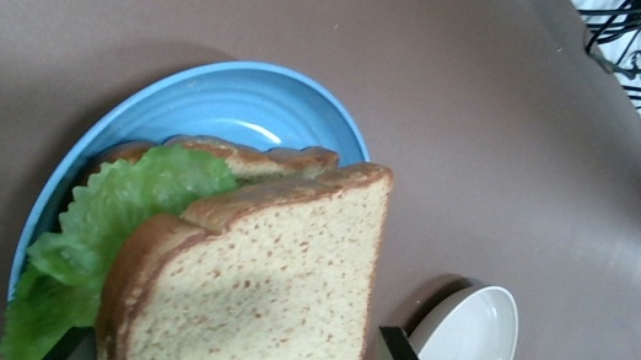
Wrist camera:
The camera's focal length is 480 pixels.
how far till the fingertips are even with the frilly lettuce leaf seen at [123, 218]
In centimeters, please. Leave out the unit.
1.9

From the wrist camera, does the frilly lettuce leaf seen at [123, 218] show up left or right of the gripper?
left

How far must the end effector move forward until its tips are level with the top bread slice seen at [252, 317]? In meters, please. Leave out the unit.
0.010

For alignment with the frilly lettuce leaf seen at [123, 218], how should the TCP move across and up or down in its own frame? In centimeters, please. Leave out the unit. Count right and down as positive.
-4.4, -3.7

